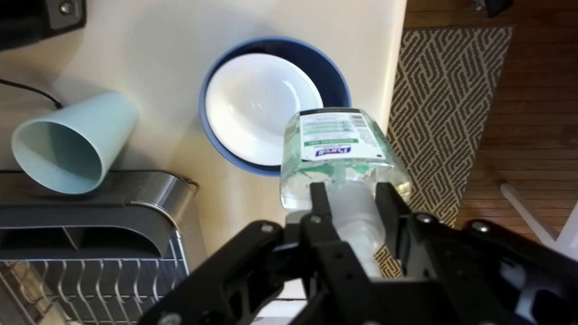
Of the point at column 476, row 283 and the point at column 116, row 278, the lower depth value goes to the point at column 476, row 283.
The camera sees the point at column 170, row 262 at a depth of 512 mm.
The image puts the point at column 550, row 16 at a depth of 1230 mm.
